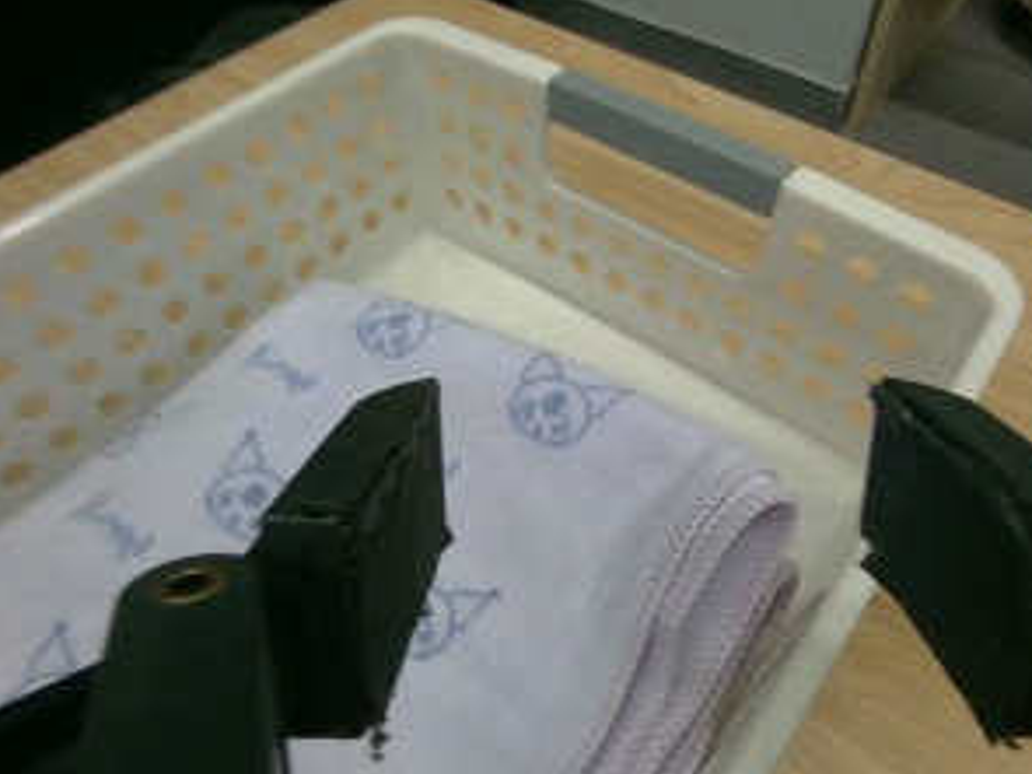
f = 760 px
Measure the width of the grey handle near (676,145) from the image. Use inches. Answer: Approximately 0.6 in
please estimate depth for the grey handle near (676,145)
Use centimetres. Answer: Approximately 20.9 cm
